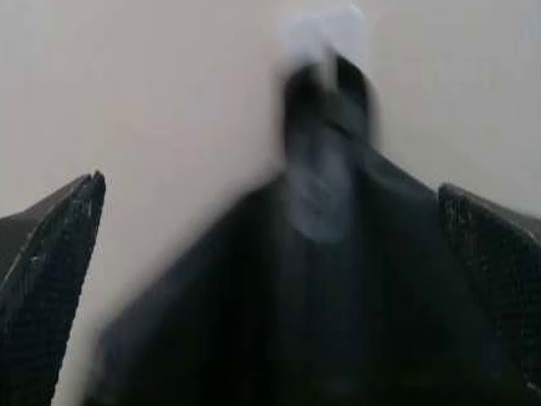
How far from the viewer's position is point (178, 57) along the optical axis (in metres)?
0.252

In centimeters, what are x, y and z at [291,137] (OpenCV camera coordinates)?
(1.0, -2.7, 22.8)

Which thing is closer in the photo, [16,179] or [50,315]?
[50,315]

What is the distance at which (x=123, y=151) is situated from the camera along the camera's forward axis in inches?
9.82

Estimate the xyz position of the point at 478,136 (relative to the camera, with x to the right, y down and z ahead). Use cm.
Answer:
(11.0, -2.7, 23.2)

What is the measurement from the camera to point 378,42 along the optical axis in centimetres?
24.2

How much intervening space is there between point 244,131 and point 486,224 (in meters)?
0.158

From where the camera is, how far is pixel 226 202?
0.800 feet

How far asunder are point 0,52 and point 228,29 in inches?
6.49

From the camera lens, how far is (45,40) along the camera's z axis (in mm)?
260

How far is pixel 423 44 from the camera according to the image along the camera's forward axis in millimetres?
238

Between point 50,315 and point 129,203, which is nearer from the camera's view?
point 50,315

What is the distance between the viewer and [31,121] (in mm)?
256

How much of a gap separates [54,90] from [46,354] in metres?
0.216

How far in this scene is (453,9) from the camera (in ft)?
0.782

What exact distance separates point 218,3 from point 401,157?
0.131m

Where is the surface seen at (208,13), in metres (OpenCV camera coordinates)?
(-0.041, -0.091, 0.253)

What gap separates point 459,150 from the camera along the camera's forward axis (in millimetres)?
232

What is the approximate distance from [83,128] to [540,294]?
0.807 ft

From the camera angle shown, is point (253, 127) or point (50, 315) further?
point (253, 127)

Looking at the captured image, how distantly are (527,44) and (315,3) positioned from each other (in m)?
0.114
